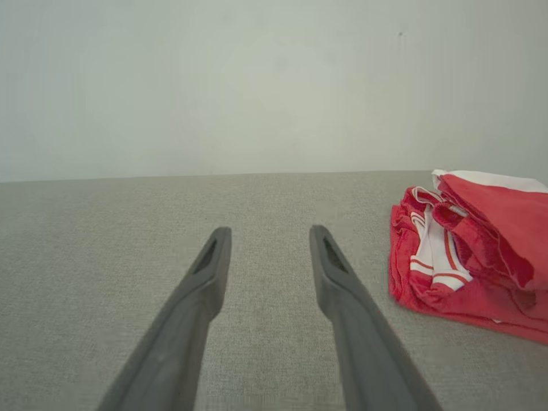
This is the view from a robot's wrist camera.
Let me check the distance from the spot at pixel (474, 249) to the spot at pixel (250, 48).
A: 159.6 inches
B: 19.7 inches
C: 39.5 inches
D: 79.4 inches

B

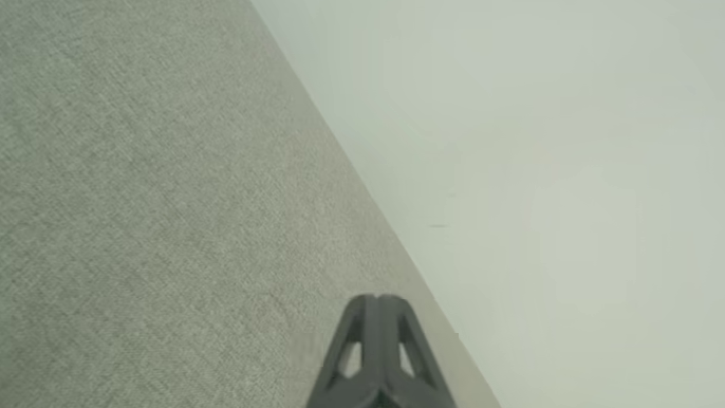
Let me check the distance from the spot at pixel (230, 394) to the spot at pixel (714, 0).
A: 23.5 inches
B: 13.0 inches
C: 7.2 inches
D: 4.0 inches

A

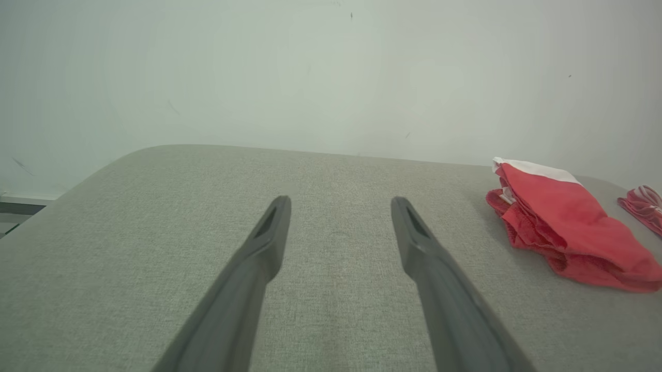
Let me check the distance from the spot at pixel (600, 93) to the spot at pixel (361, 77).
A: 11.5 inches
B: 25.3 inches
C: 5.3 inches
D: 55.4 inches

B

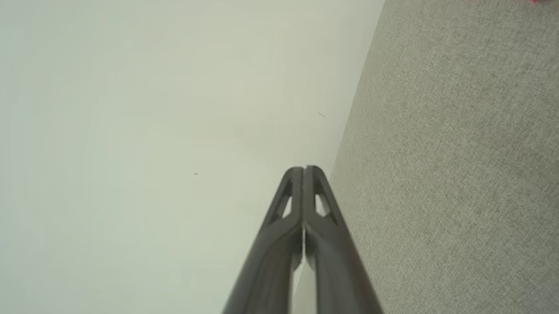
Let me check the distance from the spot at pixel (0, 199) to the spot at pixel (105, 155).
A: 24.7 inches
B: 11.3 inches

B

